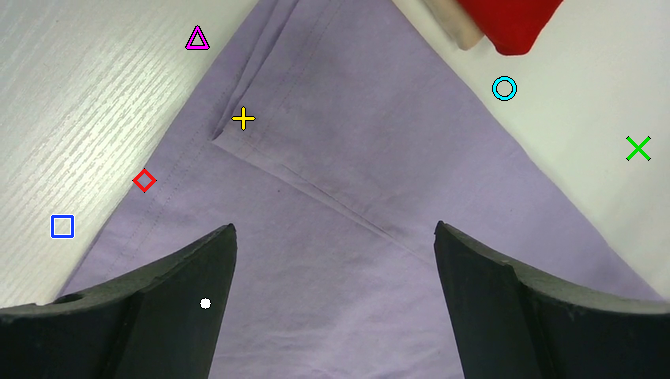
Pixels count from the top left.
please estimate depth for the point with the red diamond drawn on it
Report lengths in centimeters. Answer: 18.6
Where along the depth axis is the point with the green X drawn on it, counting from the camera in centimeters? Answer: 32.3
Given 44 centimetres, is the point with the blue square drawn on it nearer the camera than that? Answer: yep
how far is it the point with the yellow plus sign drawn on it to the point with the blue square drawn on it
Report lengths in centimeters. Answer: 11.1
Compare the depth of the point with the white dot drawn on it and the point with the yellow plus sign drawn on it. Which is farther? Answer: point with the yellow plus sign drawn on it
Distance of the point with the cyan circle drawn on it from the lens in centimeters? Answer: 24.9
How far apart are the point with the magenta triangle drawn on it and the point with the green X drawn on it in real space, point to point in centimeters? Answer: 39.0
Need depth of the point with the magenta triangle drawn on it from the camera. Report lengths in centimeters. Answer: 17.4
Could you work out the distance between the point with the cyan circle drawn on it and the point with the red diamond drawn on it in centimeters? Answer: 24.6
